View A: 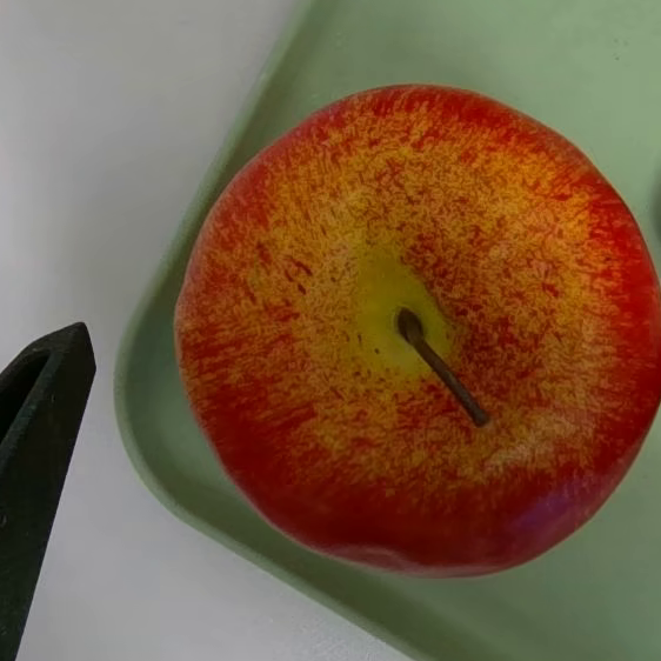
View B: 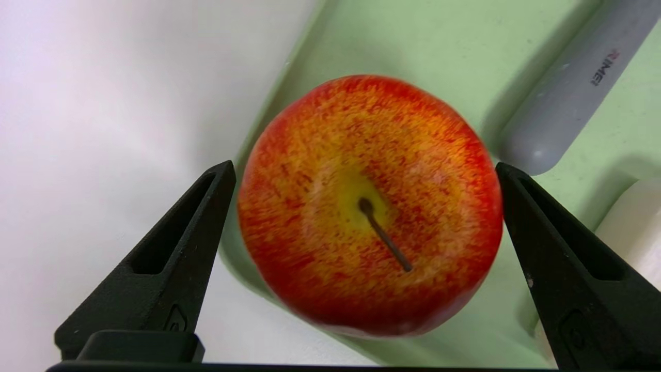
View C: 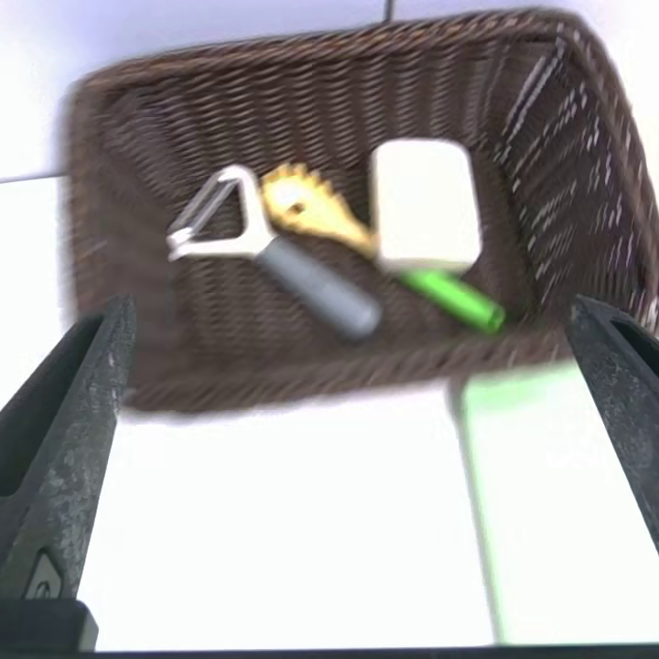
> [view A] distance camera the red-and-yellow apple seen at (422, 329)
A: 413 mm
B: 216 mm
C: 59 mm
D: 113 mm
D
